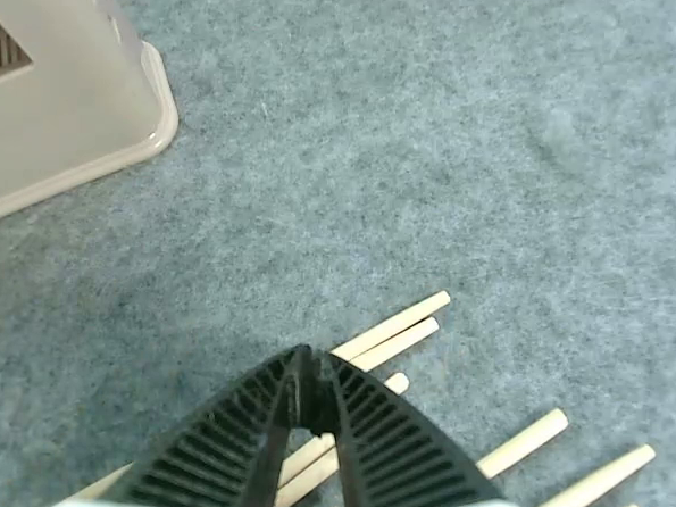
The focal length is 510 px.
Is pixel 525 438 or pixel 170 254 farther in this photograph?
pixel 170 254

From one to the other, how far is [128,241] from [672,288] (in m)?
0.194

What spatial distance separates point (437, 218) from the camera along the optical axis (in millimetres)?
187

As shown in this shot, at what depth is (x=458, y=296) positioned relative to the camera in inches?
6.84

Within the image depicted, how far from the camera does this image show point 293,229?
194 millimetres

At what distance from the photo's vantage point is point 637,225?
17.7 cm

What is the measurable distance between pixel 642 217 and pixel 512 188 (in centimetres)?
4.4

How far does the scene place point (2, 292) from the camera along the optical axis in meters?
0.200

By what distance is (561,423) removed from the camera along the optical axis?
0.490ft

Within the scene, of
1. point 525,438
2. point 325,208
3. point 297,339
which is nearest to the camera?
point 525,438

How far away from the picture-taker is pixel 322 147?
8.22 inches

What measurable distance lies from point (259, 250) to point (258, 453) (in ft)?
0.362

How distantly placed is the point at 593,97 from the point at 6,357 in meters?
0.243

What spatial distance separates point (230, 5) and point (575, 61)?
162 millimetres

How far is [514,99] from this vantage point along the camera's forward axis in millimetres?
207

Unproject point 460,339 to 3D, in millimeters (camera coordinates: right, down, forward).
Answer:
(40, 28, 167)

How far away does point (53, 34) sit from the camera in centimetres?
16.5

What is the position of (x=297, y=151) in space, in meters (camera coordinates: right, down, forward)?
(-0.017, -0.041, 0.210)

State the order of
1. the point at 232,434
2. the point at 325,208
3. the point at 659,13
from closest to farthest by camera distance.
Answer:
the point at 232,434 < the point at 325,208 < the point at 659,13

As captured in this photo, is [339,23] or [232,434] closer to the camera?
[232,434]

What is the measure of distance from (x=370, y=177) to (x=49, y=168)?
0.425 feet

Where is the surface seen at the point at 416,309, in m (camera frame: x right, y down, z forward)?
(0.026, 0.019, 0.171)
